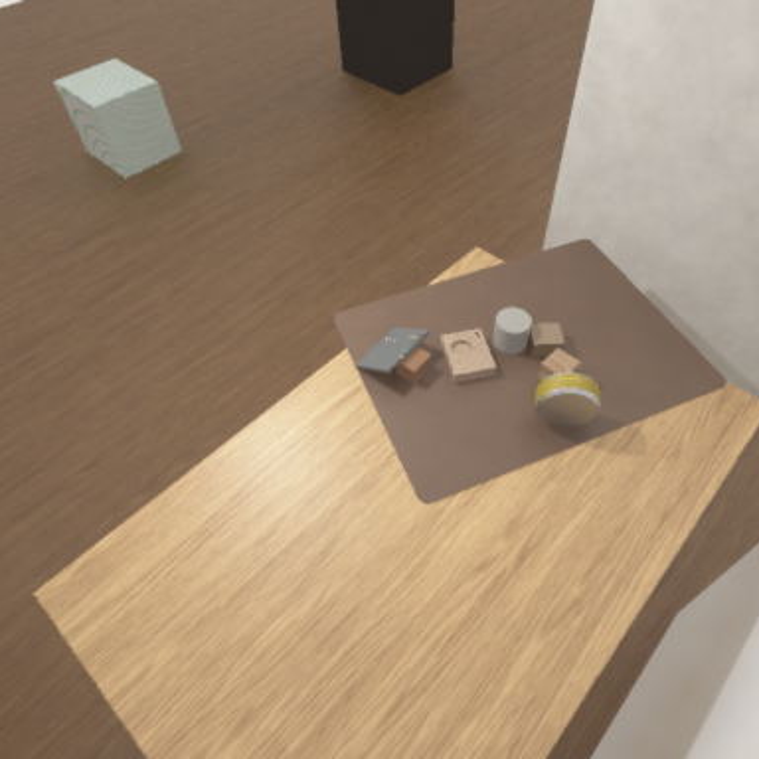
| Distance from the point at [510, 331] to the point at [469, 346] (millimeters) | 70 mm |
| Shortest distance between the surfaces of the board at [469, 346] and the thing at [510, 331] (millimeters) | 17 mm |
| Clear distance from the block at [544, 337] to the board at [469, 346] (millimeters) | 65 mm |
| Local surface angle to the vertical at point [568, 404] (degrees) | 0 degrees |
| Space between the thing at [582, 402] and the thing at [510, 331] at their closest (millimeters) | 100 mm |
